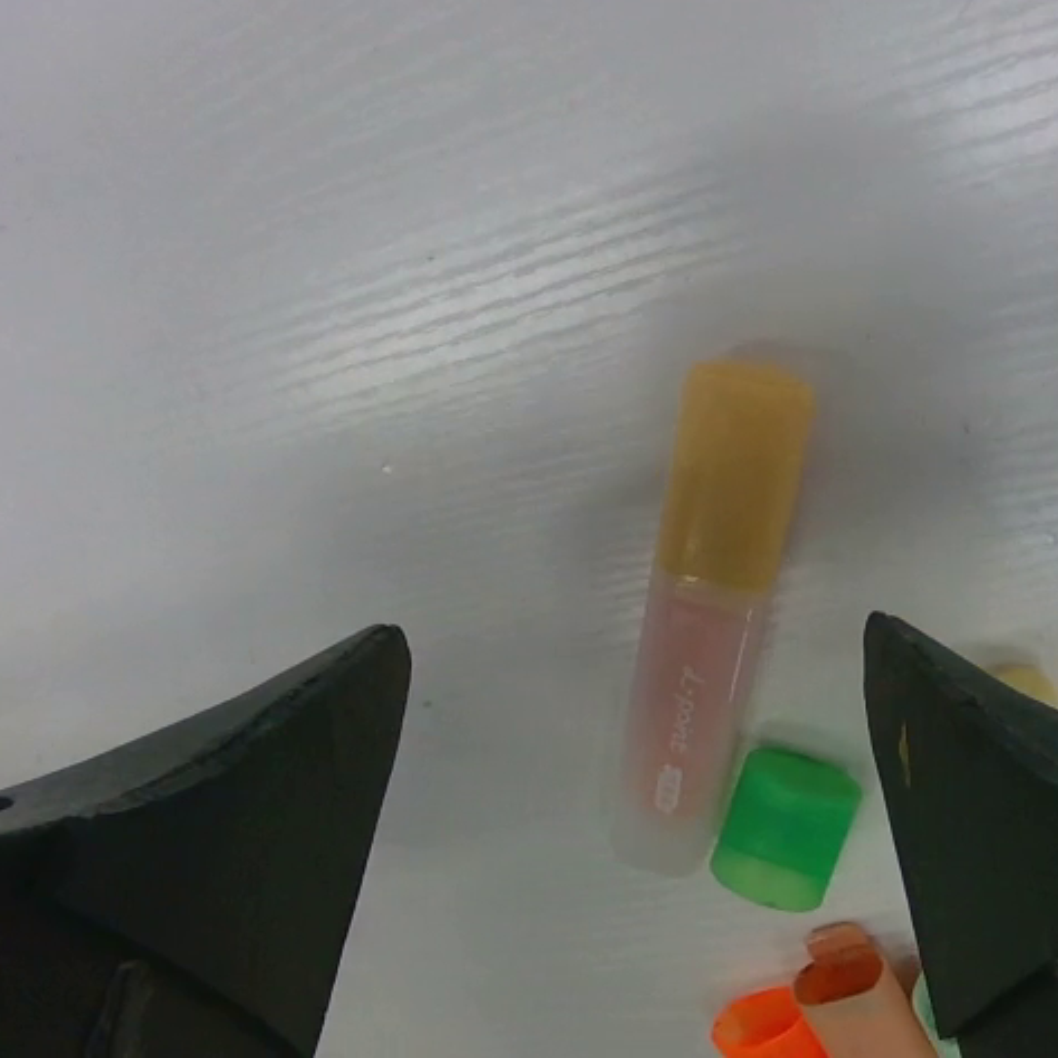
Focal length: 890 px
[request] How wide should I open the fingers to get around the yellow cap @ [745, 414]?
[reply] 23 millimeters
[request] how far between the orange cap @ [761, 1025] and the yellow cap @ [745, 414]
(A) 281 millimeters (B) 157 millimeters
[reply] B
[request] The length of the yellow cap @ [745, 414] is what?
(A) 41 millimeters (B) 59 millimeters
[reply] A
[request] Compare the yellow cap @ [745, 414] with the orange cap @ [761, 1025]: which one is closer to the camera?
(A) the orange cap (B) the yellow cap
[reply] B
